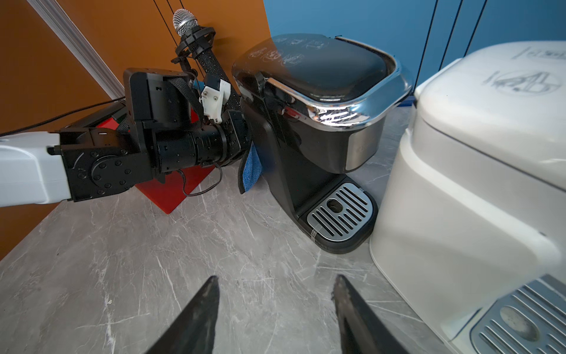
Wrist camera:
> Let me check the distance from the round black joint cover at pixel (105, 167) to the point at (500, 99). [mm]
About 330 mm apart.
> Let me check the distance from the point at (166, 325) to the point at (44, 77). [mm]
About 727 mm apart.
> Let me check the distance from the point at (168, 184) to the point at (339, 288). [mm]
About 423 mm apart.
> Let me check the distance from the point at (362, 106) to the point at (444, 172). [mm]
About 65 mm apart.
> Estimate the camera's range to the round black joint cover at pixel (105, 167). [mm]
219 mm or so.
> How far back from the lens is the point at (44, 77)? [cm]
I'd say 56.0 cm.
